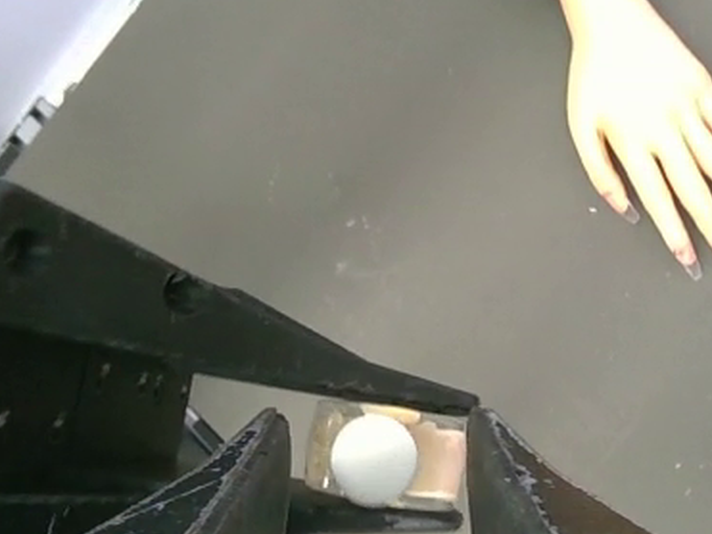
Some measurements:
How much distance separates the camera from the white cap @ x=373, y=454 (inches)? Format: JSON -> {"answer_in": 6.2}
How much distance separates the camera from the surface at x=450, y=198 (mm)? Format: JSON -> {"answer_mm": 523}
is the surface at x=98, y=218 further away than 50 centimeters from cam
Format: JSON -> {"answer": true}
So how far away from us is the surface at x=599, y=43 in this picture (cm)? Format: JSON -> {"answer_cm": 47.2}
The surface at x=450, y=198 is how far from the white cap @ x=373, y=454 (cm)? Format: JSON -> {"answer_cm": 38.1}
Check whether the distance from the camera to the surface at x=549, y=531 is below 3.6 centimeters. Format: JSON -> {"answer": false}
